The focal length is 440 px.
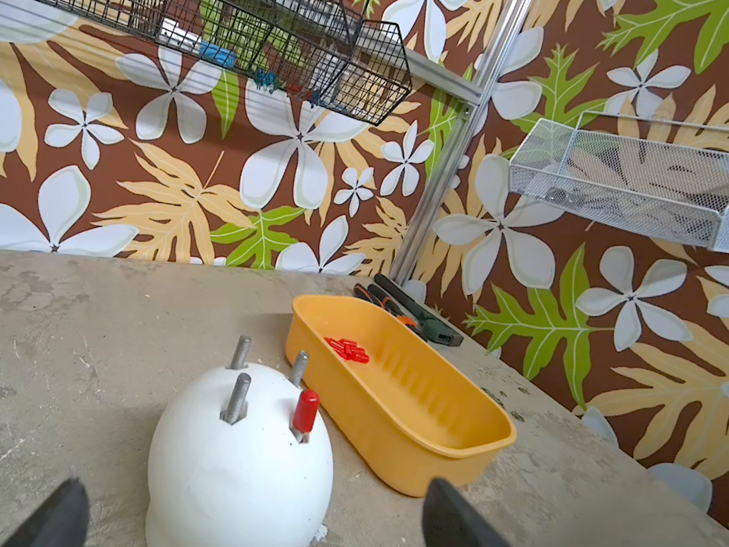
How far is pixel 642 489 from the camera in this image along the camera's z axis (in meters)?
0.647

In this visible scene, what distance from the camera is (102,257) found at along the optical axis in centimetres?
54.2

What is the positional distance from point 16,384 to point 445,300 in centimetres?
82.7

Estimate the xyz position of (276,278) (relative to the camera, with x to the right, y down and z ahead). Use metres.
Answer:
(-0.153, 0.007, 0.738)

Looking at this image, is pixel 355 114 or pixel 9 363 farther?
pixel 355 114

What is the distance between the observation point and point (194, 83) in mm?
572

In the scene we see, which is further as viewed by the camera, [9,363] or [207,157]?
[207,157]

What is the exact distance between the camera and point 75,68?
46.3 centimetres

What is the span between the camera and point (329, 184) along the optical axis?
82.2cm

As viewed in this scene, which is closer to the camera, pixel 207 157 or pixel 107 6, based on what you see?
pixel 107 6

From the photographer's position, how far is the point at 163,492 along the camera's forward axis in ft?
0.762

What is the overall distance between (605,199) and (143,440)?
0.694 meters

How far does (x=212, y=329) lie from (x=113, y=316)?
0.389ft

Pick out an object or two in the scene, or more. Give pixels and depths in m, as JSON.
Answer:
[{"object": "white dome", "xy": [237, 481], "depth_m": 0.227}, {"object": "red screw protection sleeve", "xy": [307, 410], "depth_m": 0.249}]

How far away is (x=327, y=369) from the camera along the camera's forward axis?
46.5 centimetres

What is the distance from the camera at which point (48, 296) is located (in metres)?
0.421

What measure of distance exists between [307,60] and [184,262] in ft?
1.157

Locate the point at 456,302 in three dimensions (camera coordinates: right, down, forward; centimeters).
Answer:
(17.7, 5.4, 99.1)
